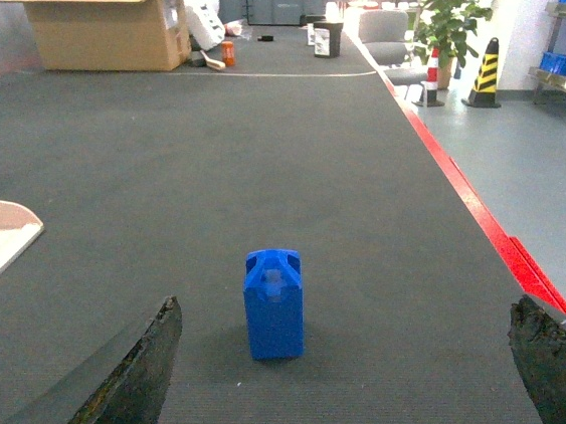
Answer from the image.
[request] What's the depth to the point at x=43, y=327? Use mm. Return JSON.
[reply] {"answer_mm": 389}
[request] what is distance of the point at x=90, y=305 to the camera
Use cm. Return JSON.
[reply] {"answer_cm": 41.1}
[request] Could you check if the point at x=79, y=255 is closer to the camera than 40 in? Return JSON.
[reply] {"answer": true}
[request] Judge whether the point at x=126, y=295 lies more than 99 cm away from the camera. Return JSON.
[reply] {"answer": false}
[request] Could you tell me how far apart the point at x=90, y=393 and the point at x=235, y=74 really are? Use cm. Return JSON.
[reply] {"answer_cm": 141.3}
